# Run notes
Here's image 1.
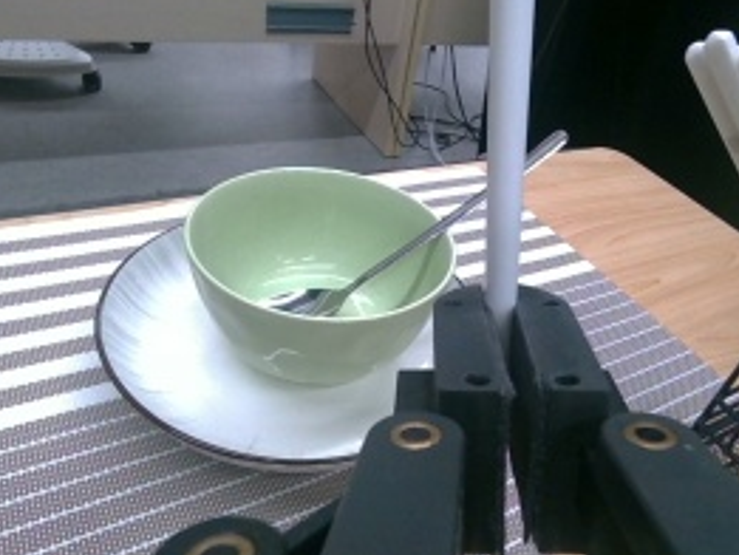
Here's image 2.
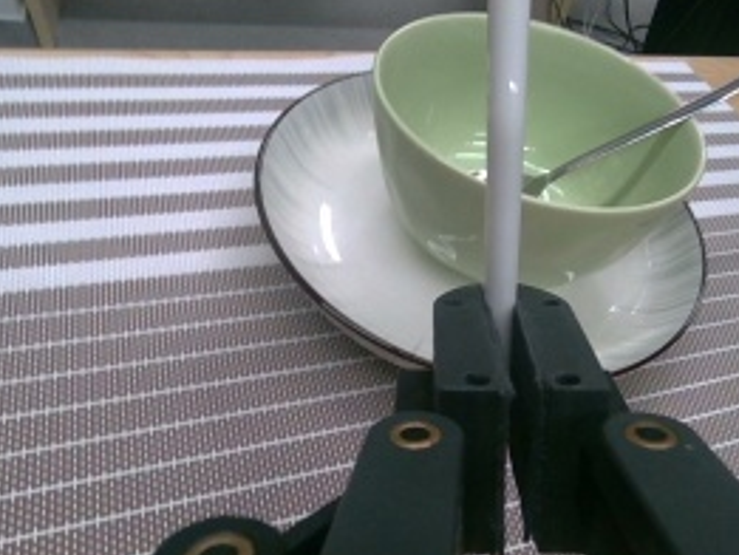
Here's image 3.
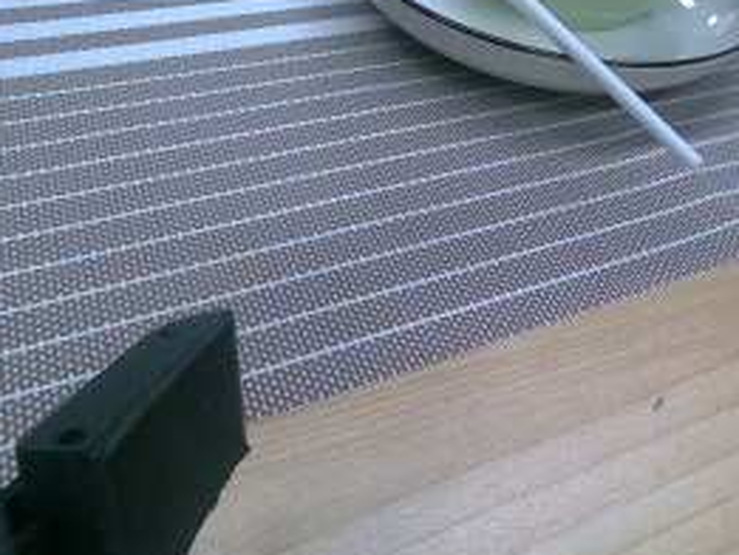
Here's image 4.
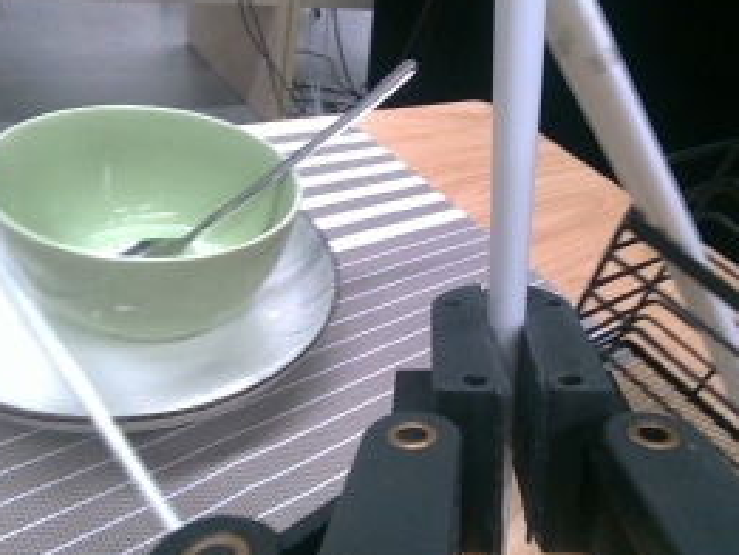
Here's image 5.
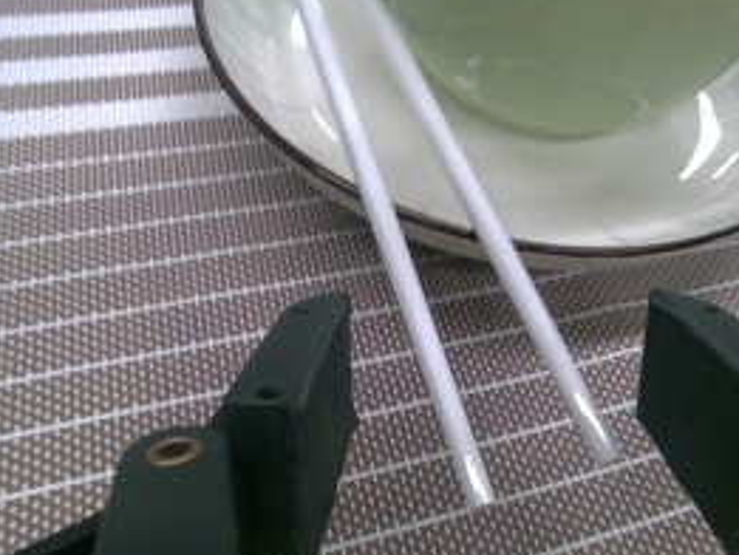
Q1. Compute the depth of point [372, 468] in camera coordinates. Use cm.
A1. Approx. 12.9 cm

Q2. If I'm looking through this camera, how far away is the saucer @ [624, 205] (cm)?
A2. Approx. 16.3 cm

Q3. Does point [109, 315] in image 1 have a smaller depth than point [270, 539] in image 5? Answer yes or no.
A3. No

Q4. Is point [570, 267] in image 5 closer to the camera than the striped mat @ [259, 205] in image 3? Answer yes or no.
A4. Yes

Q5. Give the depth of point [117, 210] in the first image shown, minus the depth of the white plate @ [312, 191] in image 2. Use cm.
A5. 14.2 cm

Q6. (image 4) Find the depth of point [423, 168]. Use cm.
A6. Approx. 47.0 cm

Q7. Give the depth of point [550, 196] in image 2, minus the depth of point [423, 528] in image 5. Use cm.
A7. 13.3 cm

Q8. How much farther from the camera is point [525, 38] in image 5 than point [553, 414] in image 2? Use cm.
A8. 5.7 cm

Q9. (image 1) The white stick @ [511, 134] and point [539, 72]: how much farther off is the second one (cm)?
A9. Approx. 129.8 cm

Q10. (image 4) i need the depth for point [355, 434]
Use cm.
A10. Approx. 26.7 cm

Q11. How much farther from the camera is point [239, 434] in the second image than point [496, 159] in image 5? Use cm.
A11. 2.6 cm

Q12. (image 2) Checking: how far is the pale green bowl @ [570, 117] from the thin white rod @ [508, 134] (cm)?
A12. Approx. 18.8 cm

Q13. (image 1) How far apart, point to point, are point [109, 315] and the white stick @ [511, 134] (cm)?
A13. Approx. 24.1 cm

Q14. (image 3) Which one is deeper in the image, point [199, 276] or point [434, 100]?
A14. Point [434, 100]

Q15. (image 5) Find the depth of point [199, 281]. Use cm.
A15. Approx. 15.4 cm

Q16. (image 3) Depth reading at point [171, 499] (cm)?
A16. Approx. 7.5 cm

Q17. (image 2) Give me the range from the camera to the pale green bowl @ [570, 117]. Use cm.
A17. Approx. 26.1 cm

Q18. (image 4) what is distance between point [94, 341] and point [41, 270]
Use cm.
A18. Approx. 5.2 cm

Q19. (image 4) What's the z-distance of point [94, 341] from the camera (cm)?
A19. Approx. 27.2 cm

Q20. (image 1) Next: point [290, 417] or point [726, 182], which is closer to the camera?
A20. Point [290, 417]

